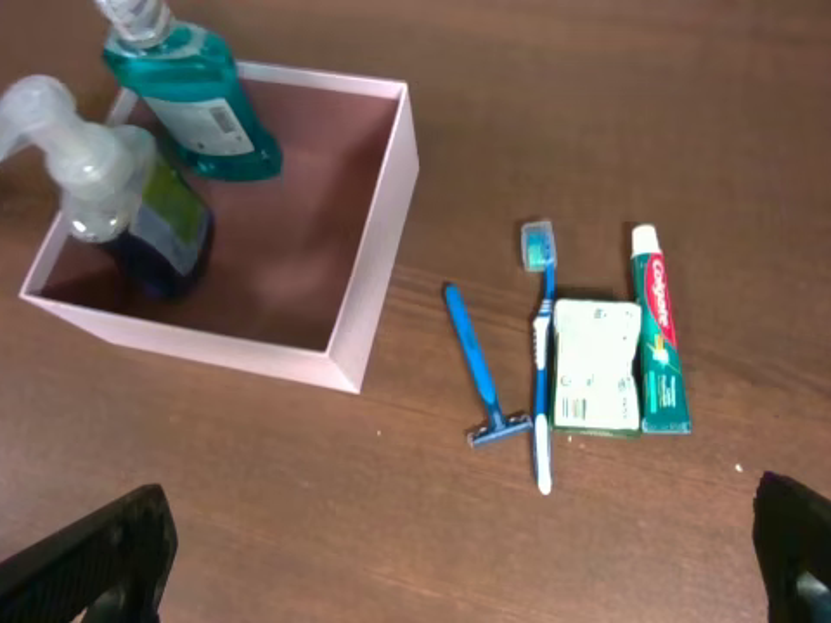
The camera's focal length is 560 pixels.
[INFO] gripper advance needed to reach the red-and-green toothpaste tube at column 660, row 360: 25.2 centimetres.
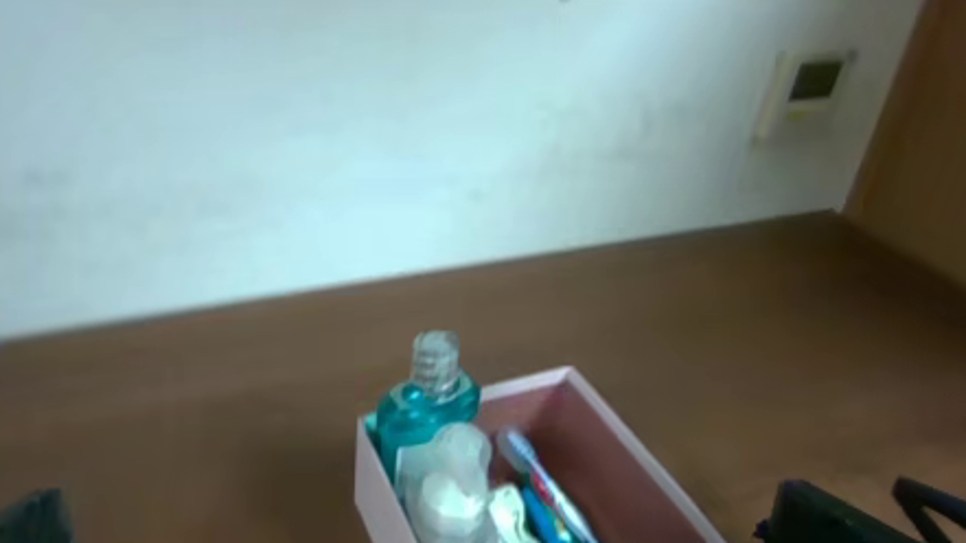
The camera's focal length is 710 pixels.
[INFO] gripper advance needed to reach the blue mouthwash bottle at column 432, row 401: 33.2 centimetres.
